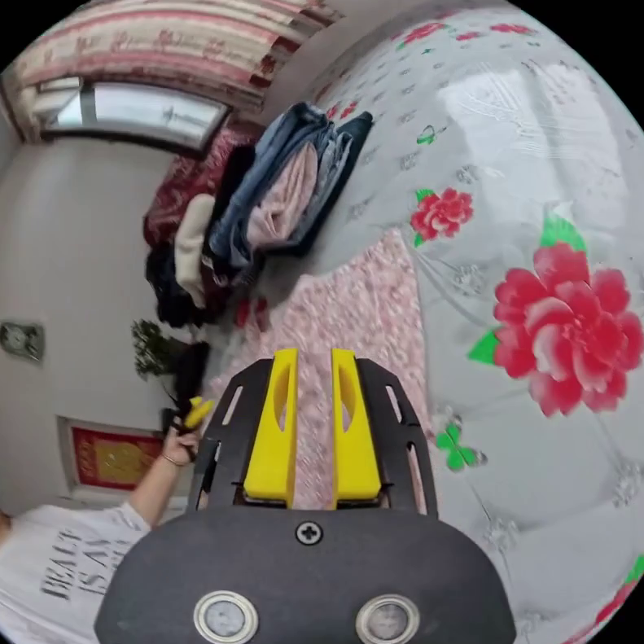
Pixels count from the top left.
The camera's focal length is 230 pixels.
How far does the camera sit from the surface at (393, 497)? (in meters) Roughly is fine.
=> The depth is 0.05 m.
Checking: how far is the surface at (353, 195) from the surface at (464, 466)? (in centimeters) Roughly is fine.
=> My estimate is 43 cm.
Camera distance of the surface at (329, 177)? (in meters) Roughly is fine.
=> The surface at (329, 177) sits about 0.42 m away.
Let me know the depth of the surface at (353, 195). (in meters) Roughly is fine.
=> I'd estimate 0.40 m.
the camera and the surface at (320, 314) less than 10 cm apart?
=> no
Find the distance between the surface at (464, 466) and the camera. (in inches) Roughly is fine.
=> Estimated at 6 in.
